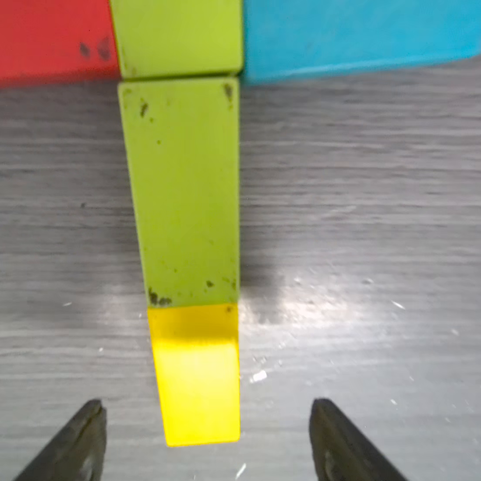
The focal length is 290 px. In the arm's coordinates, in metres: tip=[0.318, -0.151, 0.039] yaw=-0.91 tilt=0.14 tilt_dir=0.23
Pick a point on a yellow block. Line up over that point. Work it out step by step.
Yellow block: pixel (197, 378)
Where the gripper would land: (200, 393)
Offset right in the picture ≈ -0.001 m
Offset up in the picture ≈ 0.007 m
Picture right, in the arm's axes = (cos(yaw), sin(yaw)) = (cos(-0.91), sin(-0.91)) = (0.614, -0.790)
Picture up, in the arm's axes = (-sin(yaw), cos(yaw)) = (0.790, 0.614)
Move = offset right · picture right + offset up · picture up = -0.001 · (0.614, -0.790) + 0.007 · (0.790, 0.614) = (0.005, 0.005) m
Goal = tip + move = (0.318, -0.151) + (0.005, 0.005) = (0.323, -0.146) m
Length of the move = √(0.005² + 0.005²) = 0.007 m
Lined up before the move (within 0.02 m)? 0.007 < 0.02, so yes
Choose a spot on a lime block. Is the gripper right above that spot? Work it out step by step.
Lime block: pixel (184, 191)
Where the gripper would land: (200, 393)
Offset right in the picture ≈ -0.004 m
Offset up in the picture ≈ 0.068 m
Picture right, in the arm's axes = (cos(yaw), sin(yaw)) = (cos(-0.91), sin(-0.91)) = (0.614, -0.790)
Picture up, in the arm's axes = (-sin(yaw), cos(yaw)) = (0.790, 0.614)
Move = offset right · picture right + offset up · picture up = -0.004 · (0.614, -0.790) + 0.068 · (0.790, 0.614) = (0.051, 0.045) m
Goal = tip + move = (0.318, -0.151) + (0.051, 0.045) = (0.369, -0.106) m
Length of the move = √(0.051² + 0.045²) = 0.068 m
Lined up (within 0.02 m)? 0.068 ≥ 0.02, so no
